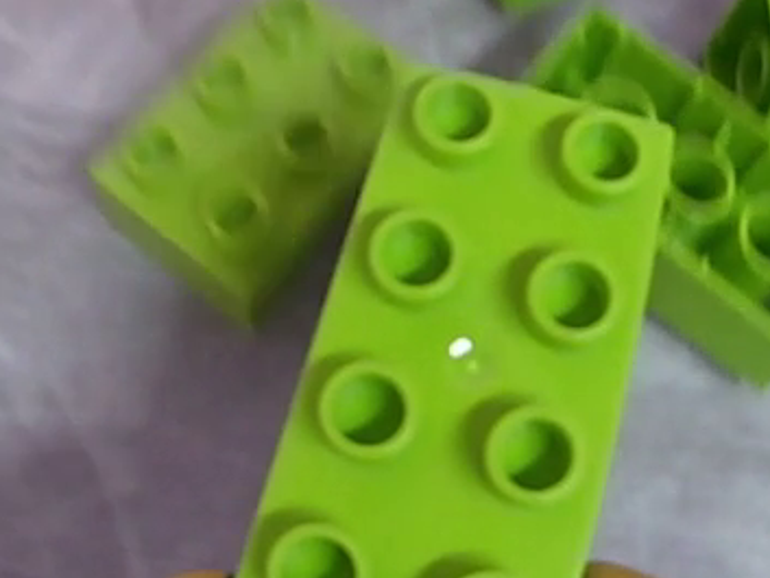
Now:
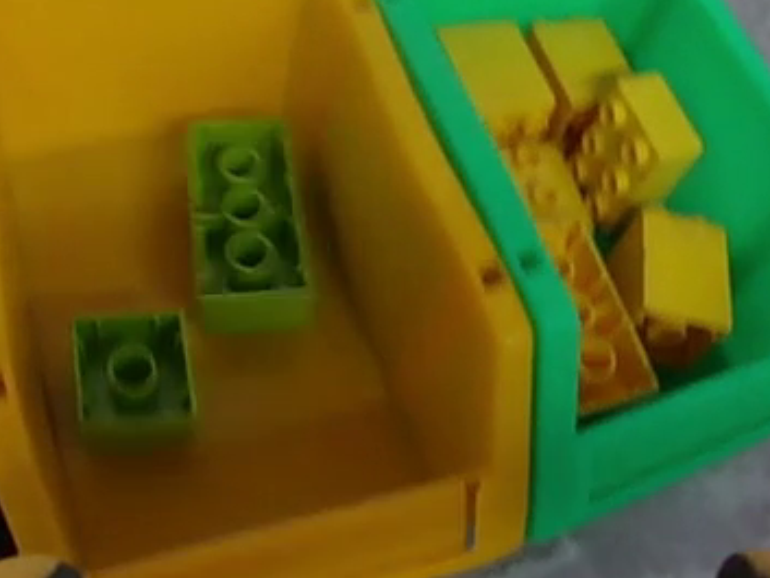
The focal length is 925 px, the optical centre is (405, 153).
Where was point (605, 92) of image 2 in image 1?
out of view
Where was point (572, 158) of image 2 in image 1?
out of view
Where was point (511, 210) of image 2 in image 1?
out of view
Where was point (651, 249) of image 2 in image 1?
out of view
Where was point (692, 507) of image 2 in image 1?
out of view
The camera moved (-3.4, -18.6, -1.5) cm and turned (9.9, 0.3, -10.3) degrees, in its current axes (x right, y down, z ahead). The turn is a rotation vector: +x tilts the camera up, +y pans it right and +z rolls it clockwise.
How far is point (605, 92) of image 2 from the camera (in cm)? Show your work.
In image 1: out of view, so can't triangulate
Depth ~ 31.5 cm
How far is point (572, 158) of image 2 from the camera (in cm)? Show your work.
In image 1: out of view, so can't triangulate
Depth ~ 32.3 cm
